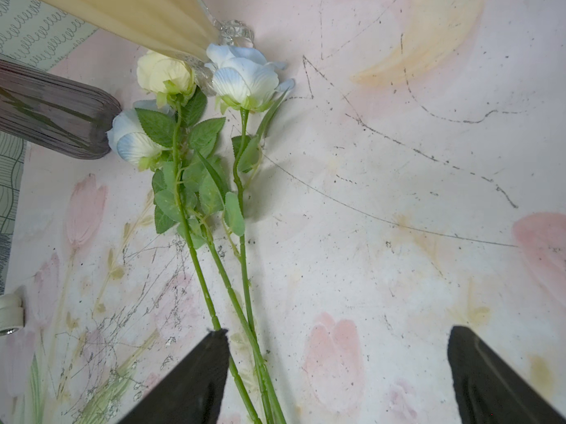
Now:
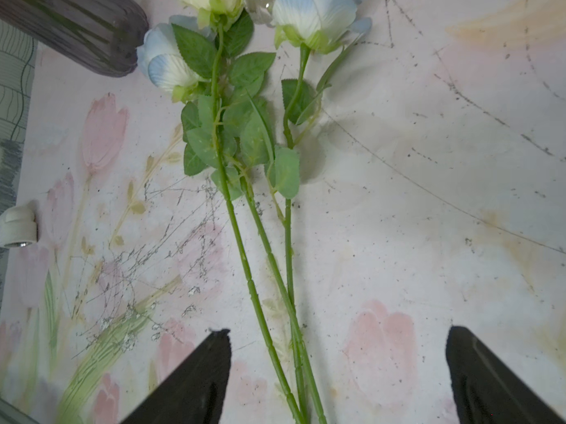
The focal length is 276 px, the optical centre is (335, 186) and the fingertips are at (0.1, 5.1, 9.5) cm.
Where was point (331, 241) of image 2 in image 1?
[283, 268]
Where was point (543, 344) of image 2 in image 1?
[457, 320]
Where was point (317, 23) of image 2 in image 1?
[246, 90]
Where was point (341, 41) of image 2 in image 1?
[273, 100]
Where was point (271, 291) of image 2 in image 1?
[237, 325]
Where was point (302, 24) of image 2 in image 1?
[235, 93]
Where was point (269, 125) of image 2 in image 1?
[222, 177]
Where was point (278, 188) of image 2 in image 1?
[231, 228]
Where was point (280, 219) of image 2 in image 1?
[237, 256]
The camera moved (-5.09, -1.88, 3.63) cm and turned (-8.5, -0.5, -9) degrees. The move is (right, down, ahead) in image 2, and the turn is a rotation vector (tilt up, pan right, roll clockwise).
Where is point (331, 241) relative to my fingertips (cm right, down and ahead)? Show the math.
Same point in image 1: (283, 268)
Lens distortion: small
Corrected for the turn = (283, 268) rotated by (8.5, 0.5, 9) degrees = (278, 217)
Shift in x = 278 − 331 = -53 px
Pixels from centre = 278 − 335 = -57 px
Depth = (focal length × move right − pixels from centre × move ahead) ÷ shift = (276 × (-5.09) − (-57) × 3.63) ÷ (-53) = (-1404.84 − (-206.91)) ÷ (-53) = -1197.93 ÷ (-53) = 22.6 cm
Right of the camera ≈ -0.3 cm
Down from the camera ≈ 4.2 cm
Offset = (right, down, depth) − fingertips = (-0.3, 4.2, 22.6) − (0.1, 5.1, 9.5) = (-0.4, -0.9, 13.1) cm
Between the fingers? no
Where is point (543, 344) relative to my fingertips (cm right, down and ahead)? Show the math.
Same point in image 1: (457, 320)
Lens distortion: small
Corrected for the turn = (457, 320) rotated by (8.5, 0.5, 9) degrees = (434, 289)
Shift in x = 434 − 543 = -109 px
Pixels from centre = 434 − 335 = 99 px
Depth = (focal length × move right − pixels from centre × move ahead) ÷ shift = (276 × (-5.09) − 99 × 3.63) ÷ (-109) = (-1404.84 − 359.37) ÷ (-109) = -1764.21 ÷ (-109) = 16.2 cm
Right of the camera ≈ 12.3 cm
Down from the camera ≈ 8.7 cm
Offset = (right, down, depth) − fingertips = (12.3, 8.7, 16.2) − (0.1, 5.1, 9.5) = (12.2, 3.6, 6.7) cm
Between the fingers? no
